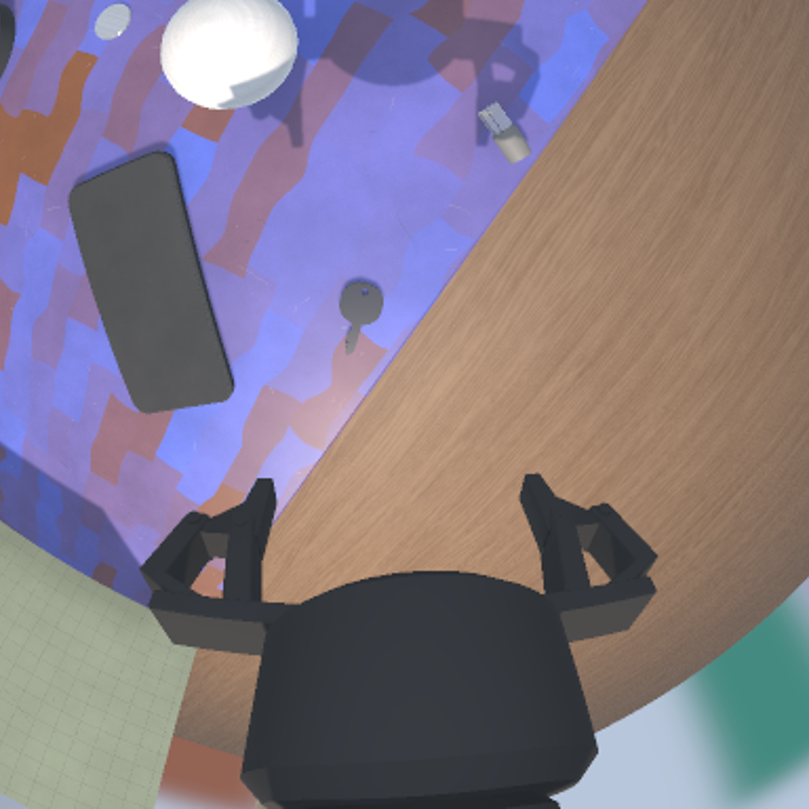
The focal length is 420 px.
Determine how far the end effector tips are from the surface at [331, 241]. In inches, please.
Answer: Approx. 5.8 in.
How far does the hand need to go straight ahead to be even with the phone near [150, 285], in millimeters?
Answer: Approx. 122 mm.
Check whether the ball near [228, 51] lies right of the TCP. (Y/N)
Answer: N.
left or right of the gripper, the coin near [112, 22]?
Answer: Left.
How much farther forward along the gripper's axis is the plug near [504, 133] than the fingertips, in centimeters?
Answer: Approx. 11.9 cm.
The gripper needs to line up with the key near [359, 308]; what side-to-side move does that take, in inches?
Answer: 0.6 in left.
